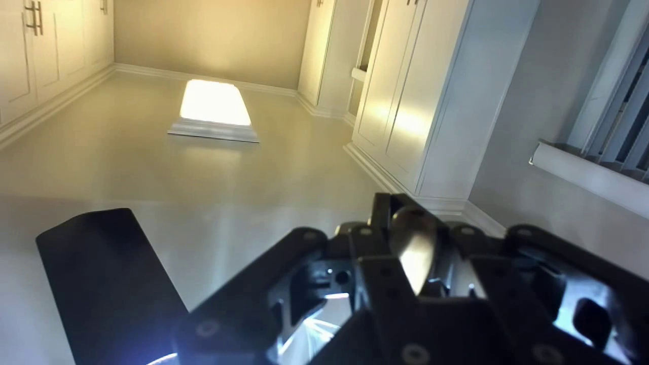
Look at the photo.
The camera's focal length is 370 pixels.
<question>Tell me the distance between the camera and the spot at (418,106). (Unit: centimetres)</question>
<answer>Approximately 185 centimeters.</answer>
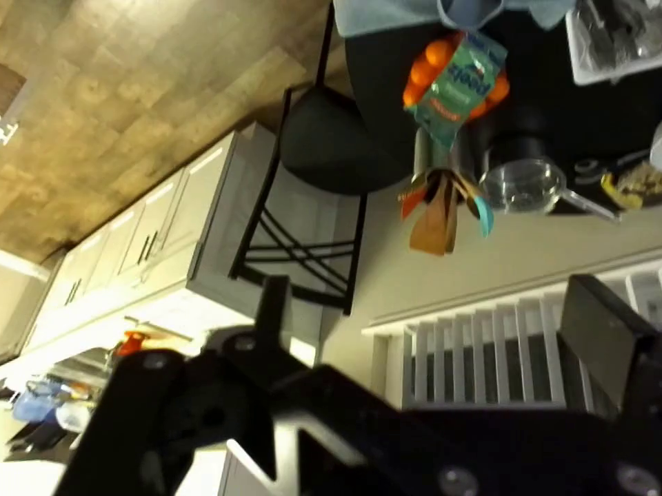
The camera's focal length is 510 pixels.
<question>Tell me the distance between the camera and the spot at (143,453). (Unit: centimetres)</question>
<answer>Approximately 8 centimeters.</answer>
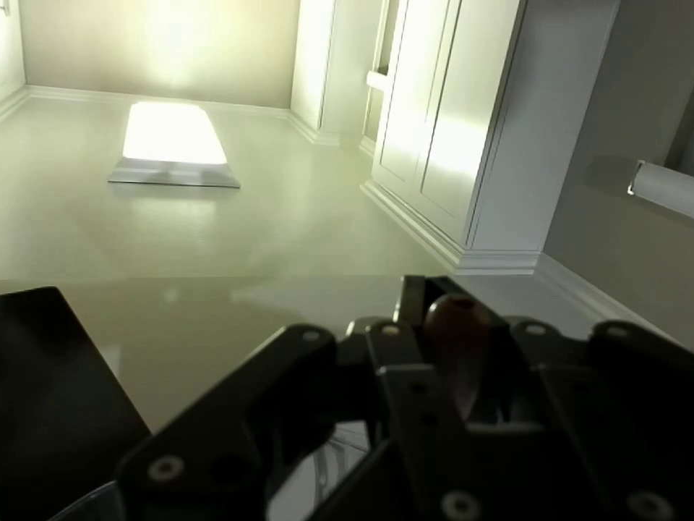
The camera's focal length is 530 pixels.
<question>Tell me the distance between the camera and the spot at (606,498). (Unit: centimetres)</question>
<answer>Approximately 7 centimeters.</answer>
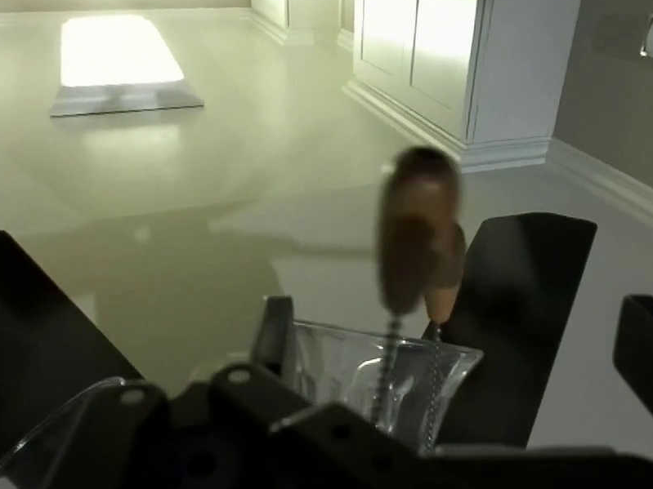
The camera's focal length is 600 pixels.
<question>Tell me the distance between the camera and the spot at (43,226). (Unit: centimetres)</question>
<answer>Approximately 146 centimeters.</answer>
